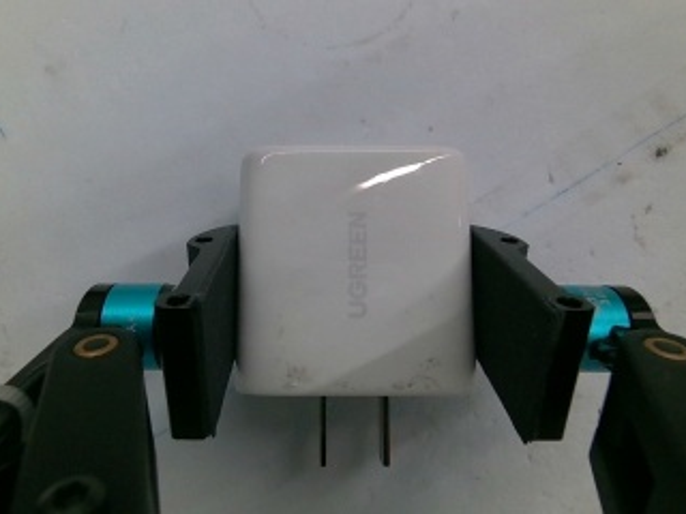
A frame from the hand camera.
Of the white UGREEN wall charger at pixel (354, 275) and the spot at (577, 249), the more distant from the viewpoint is the spot at (577, 249).
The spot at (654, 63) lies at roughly 129 mm from the camera.
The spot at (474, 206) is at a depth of 120 mm.
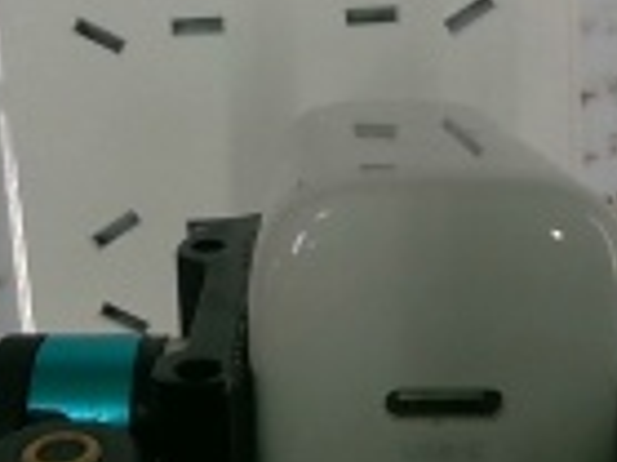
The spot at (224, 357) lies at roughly 79 mm from the camera.
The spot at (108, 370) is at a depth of 84 mm.
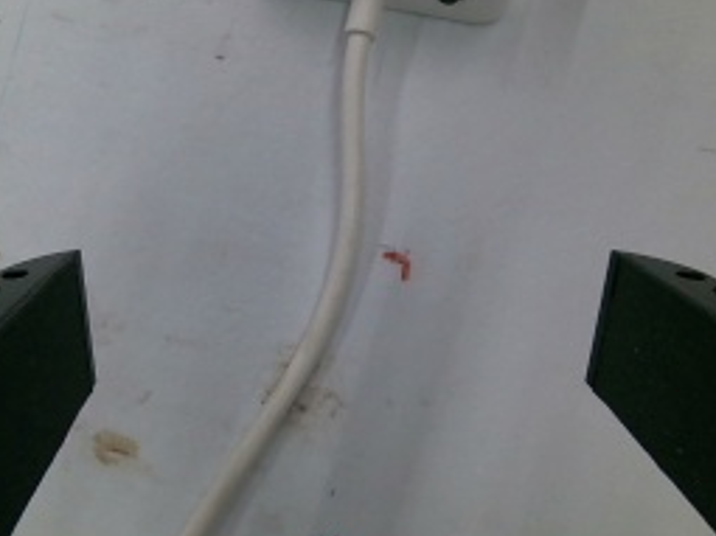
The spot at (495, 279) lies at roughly 197 mm from the camera.
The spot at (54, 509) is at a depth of 192 mm.
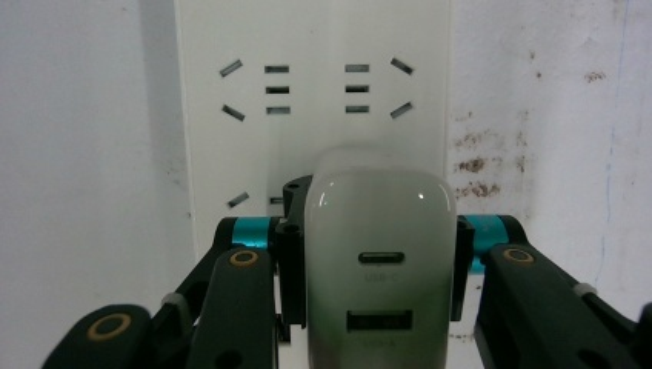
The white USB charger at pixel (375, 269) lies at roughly 69 mm from the camera.
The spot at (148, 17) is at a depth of 127 mm.
